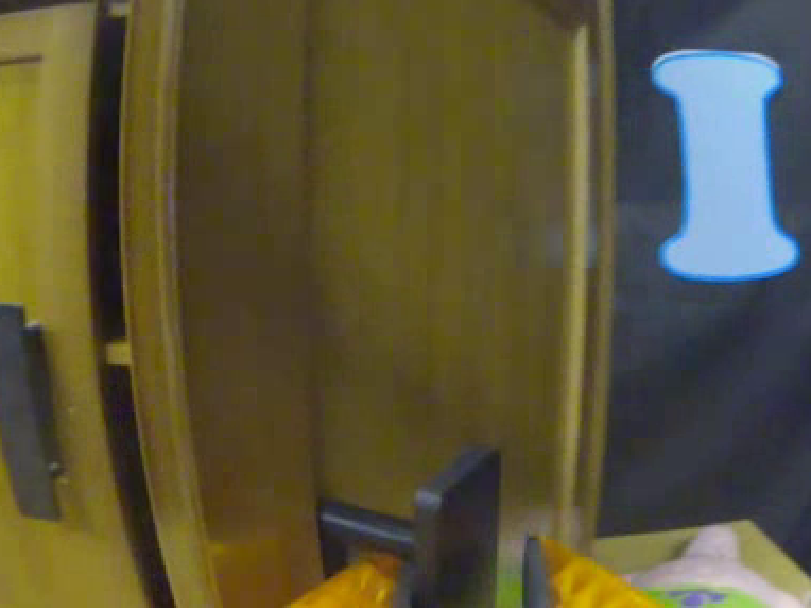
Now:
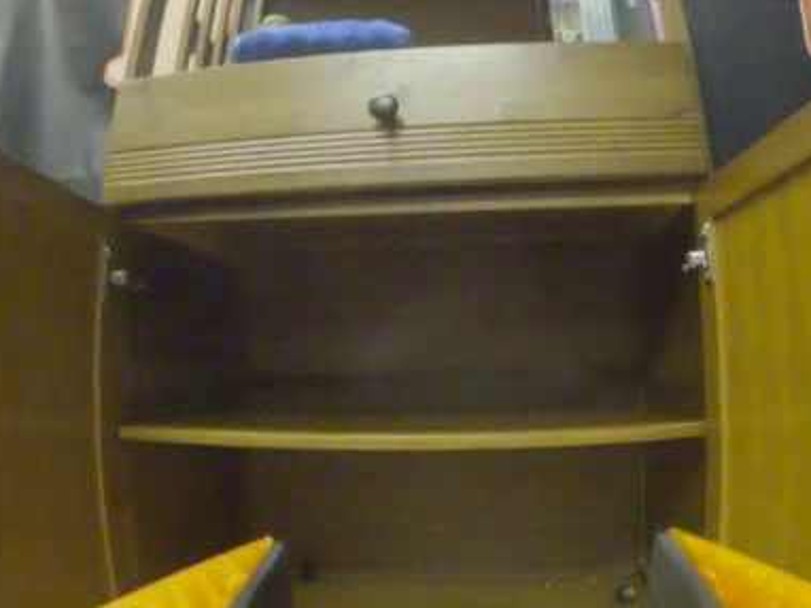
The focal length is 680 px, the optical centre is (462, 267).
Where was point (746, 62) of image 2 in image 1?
out of view
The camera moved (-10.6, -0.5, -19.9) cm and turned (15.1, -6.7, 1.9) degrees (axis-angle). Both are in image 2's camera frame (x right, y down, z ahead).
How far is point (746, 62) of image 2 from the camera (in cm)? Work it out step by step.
Same point in image 1: out of view, so can't triangulate
Estimated depth ≈ 101.6 cm
